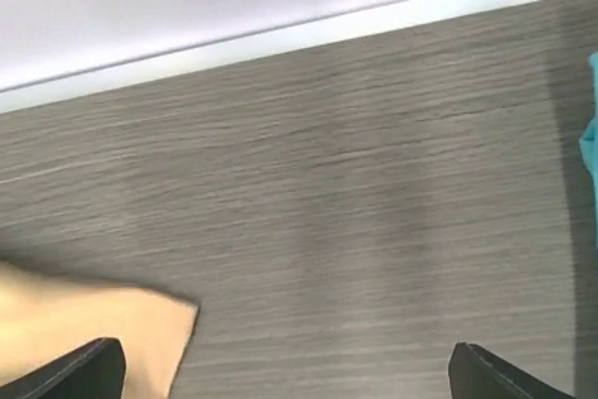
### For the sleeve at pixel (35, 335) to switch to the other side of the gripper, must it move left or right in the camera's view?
right

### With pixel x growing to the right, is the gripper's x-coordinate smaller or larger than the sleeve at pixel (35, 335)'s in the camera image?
larger

